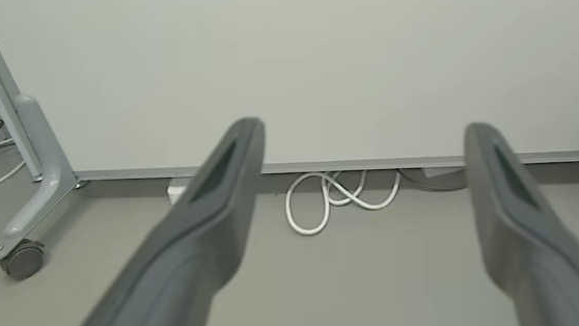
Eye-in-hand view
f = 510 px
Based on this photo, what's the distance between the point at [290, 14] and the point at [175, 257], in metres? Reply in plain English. The straight-line distance between the point at [290, 14] and the point at [175, 257] is 0.676 m.
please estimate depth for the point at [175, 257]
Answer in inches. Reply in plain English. The point at [175, 257] has a depth from the camera of 3.1 in.
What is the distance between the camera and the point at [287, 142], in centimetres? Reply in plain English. In camera coordinates, the point at [287, 142] has a depth of 85.3 cm.
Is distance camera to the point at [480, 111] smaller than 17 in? no
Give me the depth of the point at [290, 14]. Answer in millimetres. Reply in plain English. The estimated depth of the point at [290, 14] from the camera is 715 mm.
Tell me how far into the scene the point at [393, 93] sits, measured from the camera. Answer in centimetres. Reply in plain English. The z-distance from the camera to the point at [393, 93] is 75.0 cm.
